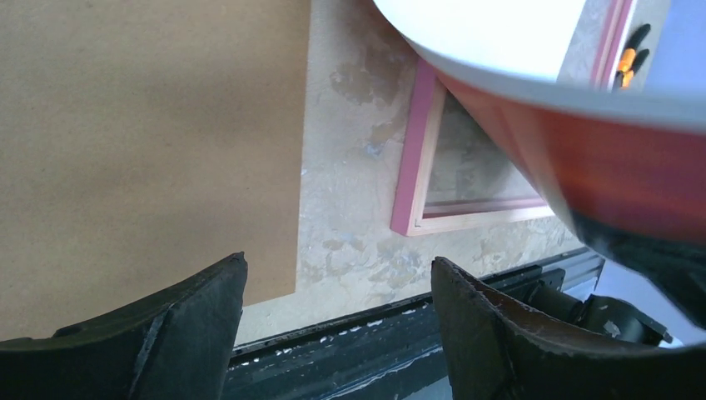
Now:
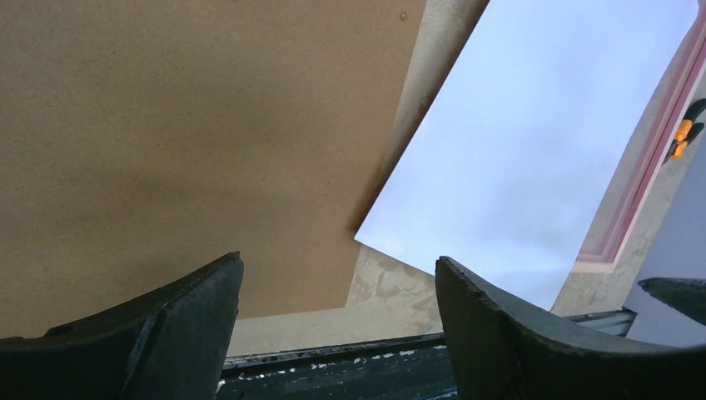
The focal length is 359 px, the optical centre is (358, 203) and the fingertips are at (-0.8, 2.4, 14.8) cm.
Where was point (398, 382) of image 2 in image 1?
[372, 351]
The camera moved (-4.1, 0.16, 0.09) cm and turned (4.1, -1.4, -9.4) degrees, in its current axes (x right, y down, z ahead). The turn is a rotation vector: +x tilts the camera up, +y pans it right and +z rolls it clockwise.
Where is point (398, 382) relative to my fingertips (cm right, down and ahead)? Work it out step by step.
Match in image 1: (372, 351)
Lens distortion: small
Without the rotation = (372, 351) rotated by (-4.1, 1.4, 9.4) degrees = (354, 383)
Shift in x = 354 − 398 = -44 px
Pixels from centre = 354 − 358 = -4 px
Depth = (focal length × move right − pixels from centre × move ahead) / shift = (359 × (-4.1) − (-4) × 0.09) / (-44) = (-1471.9 − (-0.36)) / (-44) = -1471.54 / (-44) = 33.4 cm
Right of the camera = (x − centre x) × depth / focal length = (398 − 358) × 33.4 / 359 = 3.7 cm
Down from the camera = (y − centre y) × depth / focal length = (382 − 203) × 33.4 / 359 = 16.7 cm
Offset = (right, down, depth) − fingertips = (3.7, 16.7, 33.4) − (-0.8, 2.4, 14.8) = (4.5, 14.3, 18.6) cm
Between the fingers? no
